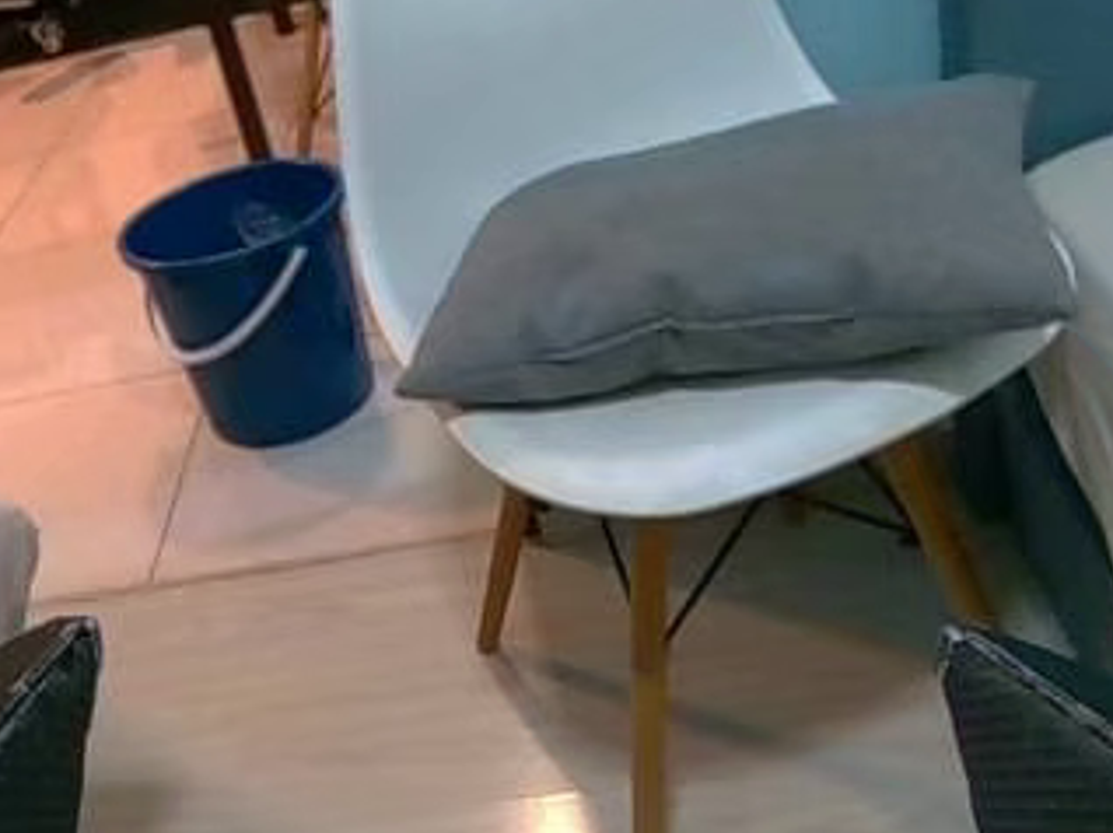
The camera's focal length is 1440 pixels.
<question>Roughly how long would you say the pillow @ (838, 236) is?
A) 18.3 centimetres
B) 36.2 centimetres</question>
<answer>B)</answer>
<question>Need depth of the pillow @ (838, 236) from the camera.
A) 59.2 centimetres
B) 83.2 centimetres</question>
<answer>B)</answer>
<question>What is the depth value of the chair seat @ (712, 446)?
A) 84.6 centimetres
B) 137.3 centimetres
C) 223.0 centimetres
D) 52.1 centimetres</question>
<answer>A)</answer>
